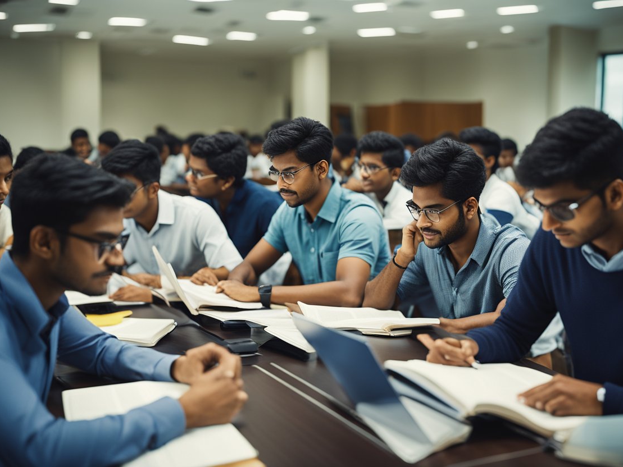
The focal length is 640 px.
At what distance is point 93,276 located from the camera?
1.24 metres

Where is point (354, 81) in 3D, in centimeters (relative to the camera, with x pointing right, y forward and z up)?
(102, 1540, 364)

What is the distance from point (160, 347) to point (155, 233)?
1209mm

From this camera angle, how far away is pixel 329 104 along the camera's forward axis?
571 inches

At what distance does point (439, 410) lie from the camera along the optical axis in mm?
1190

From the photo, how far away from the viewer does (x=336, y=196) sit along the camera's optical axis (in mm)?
2616

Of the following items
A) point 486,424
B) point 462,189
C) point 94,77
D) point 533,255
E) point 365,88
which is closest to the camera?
point 486,424

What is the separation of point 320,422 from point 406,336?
0.64 meters

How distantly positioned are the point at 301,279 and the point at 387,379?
6.04ft

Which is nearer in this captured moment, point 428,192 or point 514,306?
point 514,306

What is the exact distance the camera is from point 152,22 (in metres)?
10.4

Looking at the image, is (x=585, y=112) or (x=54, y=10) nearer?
(x=585, y=112)

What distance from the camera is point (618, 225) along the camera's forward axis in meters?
1.28

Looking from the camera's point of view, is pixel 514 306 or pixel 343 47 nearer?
pixel 514 306

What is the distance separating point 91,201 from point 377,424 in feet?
2.17

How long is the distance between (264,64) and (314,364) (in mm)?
15659

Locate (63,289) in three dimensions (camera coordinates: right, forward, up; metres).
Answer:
(-0.48, 1.26, -0.11)

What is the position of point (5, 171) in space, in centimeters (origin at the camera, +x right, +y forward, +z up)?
(-112, 238, 23)

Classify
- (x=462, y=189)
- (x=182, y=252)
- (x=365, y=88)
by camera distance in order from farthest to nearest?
(x=365, y=88)
(x=182, y=252)
(x=462, y=189)

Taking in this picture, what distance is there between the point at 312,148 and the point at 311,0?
264 inches

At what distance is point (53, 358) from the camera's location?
129 centimetres

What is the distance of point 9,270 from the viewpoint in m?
1.21

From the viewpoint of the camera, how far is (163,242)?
2.86 m
